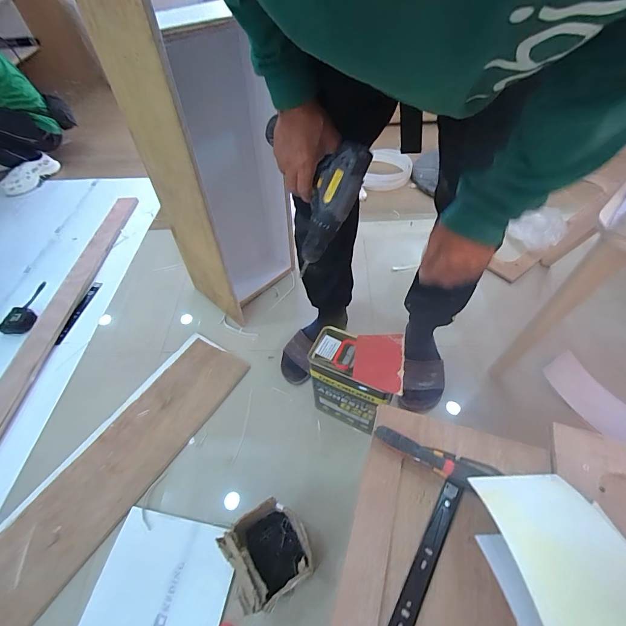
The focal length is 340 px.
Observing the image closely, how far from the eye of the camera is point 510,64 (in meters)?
0.263

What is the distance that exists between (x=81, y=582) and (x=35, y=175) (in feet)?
5.114

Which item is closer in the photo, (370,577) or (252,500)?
(370,577)

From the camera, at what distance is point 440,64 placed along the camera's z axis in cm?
24.0

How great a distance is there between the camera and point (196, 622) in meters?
0.590

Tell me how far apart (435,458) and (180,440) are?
576 mm

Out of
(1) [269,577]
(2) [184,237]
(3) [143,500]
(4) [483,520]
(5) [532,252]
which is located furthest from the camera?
(5) [532,252]

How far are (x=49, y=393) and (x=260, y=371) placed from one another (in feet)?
1.748

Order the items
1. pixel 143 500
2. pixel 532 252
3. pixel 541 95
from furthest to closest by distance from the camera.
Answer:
pixel 532 252, pixel 143 500, pixel 541 95

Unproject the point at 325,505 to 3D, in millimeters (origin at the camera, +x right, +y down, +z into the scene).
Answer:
(26, 407, 721)

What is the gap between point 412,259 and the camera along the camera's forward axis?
3.744 ft

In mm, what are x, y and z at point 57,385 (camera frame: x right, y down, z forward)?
(-659, 188, 880)

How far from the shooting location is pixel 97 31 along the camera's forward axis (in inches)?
22.15

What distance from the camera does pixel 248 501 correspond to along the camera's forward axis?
0.719 metres

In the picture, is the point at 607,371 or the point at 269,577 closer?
the point at 269,577

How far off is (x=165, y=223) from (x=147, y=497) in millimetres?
964

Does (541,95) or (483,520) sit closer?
(541,95)

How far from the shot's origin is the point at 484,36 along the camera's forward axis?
0.222 m

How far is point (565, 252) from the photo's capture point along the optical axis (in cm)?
99.8

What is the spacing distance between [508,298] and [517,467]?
0.748 metres

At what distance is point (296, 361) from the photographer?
85.8cm

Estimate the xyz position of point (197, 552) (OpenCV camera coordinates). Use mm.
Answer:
(-222, 460, 654)

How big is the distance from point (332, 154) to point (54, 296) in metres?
1.019
